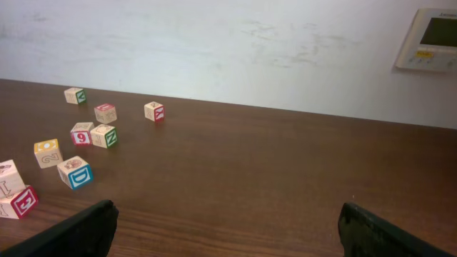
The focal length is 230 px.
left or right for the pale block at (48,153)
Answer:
left
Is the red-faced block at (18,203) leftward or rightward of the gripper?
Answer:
left
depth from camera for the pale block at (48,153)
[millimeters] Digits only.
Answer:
353
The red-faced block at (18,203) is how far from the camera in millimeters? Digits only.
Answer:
271
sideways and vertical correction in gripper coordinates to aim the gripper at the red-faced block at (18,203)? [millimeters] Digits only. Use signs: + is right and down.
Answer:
[-246, 123]
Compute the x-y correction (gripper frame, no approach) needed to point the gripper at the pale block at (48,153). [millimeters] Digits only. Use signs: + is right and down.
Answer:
[-276, 112]
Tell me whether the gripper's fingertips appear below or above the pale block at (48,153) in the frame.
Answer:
below
